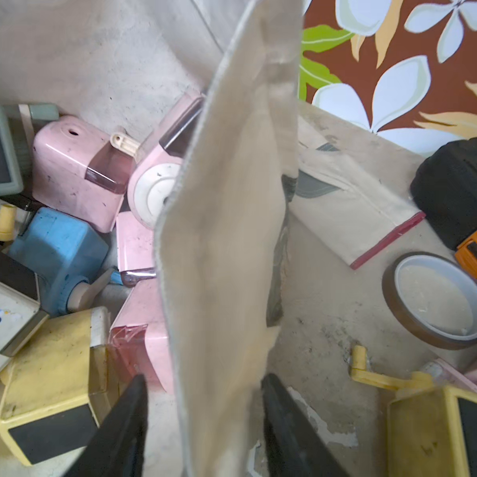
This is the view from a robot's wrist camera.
Can you tell me how I should move the hand, sideways, vertically and forward or back, to get to the pink sharpener at column 82, row 171?
(a) right: 3.6 inches, down: 1.6 inches, forward: 5.3 inches
(b) left: 3.6 inches, down: 1.6 inches, forward: 5.3 inches
(c) right: 3.6 inches, up: 1.6 inches, forward: 5.3 inches
(d) left: 3.6 inches, up: 1.6 inches, forward: 5.3 inches
-> (d)
What direction, left or right, puts the gripper in line with the yellow sharpener at column 456, row 433?
(a) left
(b) right
-> (b)
What lateral offset do the fingertips have to make up to be aligned with the yellow-topped sharpener at column 61, row 376?
(a) left: 3.4 inches
(b) right: 3.4 inches
-> (a)
Please tell me how far I should go up or down in the gripper frame to center on the yellow sharpener at column 456, row 433.
(a) up: 2.4 inches
(b) down: 2.4 inches
-> (b)
What's the approach distance from the fingertips to the yellow sharpener at column 456, row 433?
(a) 8.0 inches
(b) 0.9 inches
(c) 3.8 inches
(d) 1.8 inches
-> (b)
